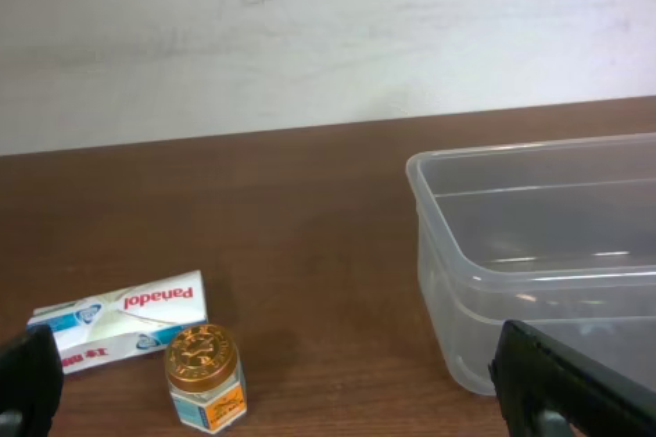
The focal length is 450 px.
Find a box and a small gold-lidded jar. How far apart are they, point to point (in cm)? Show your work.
Box: pixel (118, 325), depth ≈ 29.7 cm
Small gold-lidded jar: pixel (204, 373), depth ≈ 23.4 cm
Offset in the image plane ≈ 6.8 cm
Depth offset = 29.7 − 23.4 = 6.3 cm
Total distance = √(offset in the image plane² + depth offset²) = √(6.8² + 6.3²) = 9.3 cm
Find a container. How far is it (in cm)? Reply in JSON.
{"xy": [572, 226], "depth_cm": 32.4}
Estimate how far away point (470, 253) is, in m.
0.337
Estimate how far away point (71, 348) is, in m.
0.288
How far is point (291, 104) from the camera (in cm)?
61.5
